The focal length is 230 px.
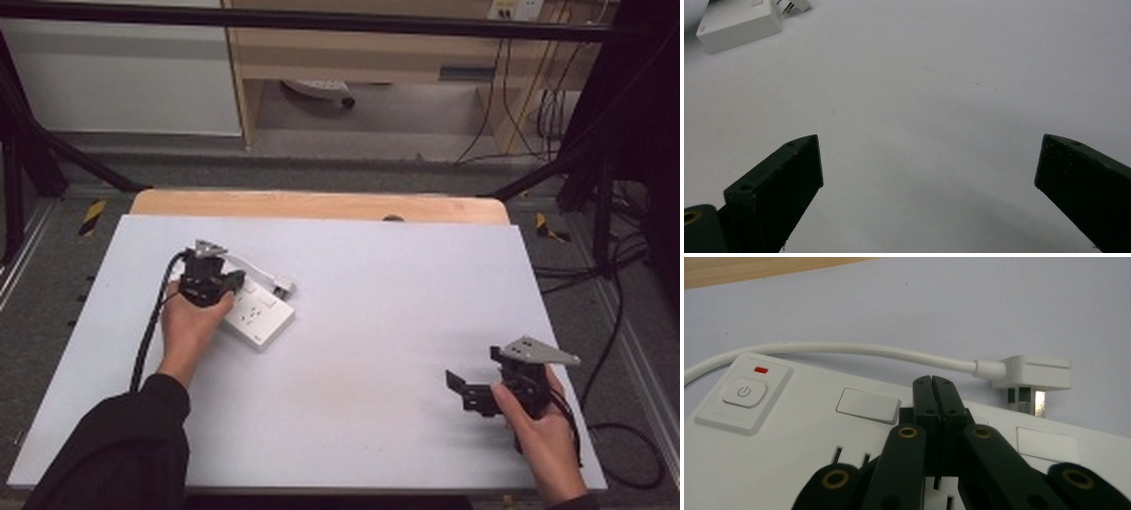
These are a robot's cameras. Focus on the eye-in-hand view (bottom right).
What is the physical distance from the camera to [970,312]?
0.644 feet

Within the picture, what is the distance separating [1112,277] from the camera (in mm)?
249

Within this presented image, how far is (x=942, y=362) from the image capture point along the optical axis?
13.3 cm

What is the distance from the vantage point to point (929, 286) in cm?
21.1

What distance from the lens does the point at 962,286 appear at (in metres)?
0.216

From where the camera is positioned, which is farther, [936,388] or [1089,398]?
[1089,398]

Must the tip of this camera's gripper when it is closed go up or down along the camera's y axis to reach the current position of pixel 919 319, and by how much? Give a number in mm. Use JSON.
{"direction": "up", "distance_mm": 59}

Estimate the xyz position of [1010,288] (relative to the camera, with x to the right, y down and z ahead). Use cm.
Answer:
(10.0, -9.3, 22.1)

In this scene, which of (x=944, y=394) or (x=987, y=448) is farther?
(x=944, y=394)

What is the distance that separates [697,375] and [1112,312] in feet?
1.101

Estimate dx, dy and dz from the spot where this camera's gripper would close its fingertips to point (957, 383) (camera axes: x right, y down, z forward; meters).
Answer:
(0.024, -0.007, 0.042)

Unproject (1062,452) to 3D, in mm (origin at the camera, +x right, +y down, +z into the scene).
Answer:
(74, 33, 108)

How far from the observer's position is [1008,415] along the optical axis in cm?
11.6

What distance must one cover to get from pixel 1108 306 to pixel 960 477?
24.9 centimetres

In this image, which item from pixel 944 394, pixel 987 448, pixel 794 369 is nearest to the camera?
pixel 987 448

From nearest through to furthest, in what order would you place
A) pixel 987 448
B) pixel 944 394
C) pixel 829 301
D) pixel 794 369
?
1. pixel 987 448
2. pixel 944 394
3. pixel 794 369
4. pixel 829 301

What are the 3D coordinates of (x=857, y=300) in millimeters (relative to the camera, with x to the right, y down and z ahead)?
(-42, -70, 191)

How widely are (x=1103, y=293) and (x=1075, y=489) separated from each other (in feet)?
0.871

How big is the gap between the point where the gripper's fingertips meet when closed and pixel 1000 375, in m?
0.049

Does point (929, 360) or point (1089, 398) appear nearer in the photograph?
point (929, 360)

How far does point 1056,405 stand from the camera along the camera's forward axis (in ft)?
0.503

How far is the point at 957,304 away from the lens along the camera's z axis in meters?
0.200

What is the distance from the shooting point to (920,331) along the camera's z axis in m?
0.179

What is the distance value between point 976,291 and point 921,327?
0.075m

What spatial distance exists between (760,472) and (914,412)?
6.8cm

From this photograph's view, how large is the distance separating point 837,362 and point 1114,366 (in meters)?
0.211

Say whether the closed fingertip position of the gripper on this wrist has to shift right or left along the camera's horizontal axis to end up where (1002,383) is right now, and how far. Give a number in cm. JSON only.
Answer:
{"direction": "right", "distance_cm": 4.6}
